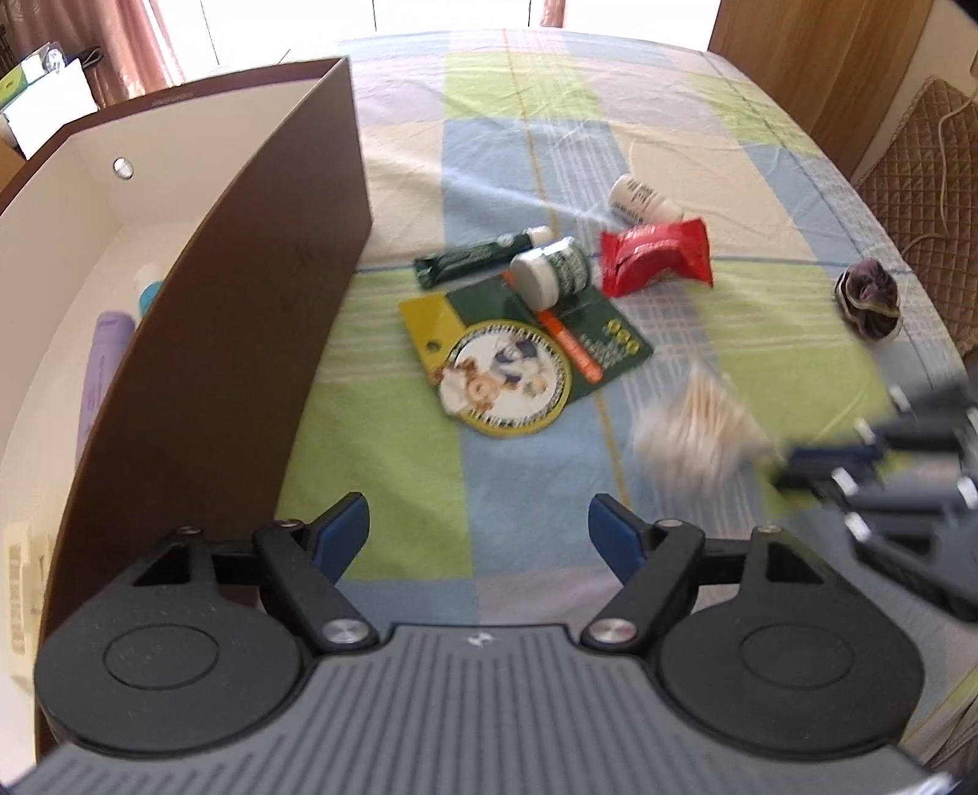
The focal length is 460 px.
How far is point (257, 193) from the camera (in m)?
0.137
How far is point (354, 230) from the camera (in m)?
0.247
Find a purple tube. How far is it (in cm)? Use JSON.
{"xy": [113, 326], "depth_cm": 20.8}
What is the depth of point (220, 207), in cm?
11.7
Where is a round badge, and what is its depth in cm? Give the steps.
Location: (504, 379)
Endpoints: (454, 345), (558, 414)
Apparent span = sqrt((558 - 454)^2 + (414 - 345)^2) = 125 px
Physical span: about 6.3 cm
Distance from the camera = focal length * physical span / apparent span = 460 * 6.3 / 125 = 23.2 cm
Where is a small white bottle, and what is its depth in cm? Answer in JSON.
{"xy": [633, 200], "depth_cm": 26.8}
